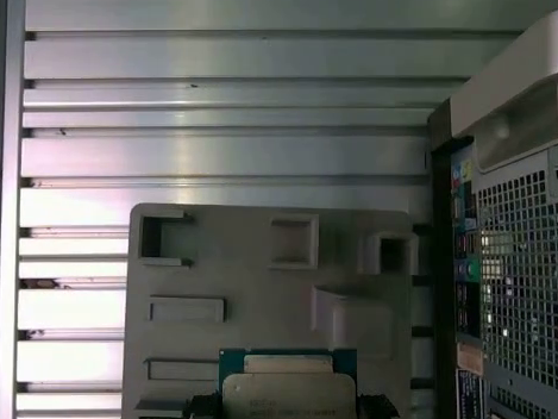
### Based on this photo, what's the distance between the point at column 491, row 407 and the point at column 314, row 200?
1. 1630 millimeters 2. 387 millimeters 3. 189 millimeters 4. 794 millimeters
3

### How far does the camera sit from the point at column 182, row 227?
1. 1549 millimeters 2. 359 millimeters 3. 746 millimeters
2

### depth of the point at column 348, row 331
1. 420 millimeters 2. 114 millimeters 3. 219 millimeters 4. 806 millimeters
3

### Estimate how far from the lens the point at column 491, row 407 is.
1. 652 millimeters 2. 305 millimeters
2

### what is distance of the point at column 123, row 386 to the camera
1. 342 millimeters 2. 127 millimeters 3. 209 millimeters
1

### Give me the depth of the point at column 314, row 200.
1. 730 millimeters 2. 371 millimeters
2

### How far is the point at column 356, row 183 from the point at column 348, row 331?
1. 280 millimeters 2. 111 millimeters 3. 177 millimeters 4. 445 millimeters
3

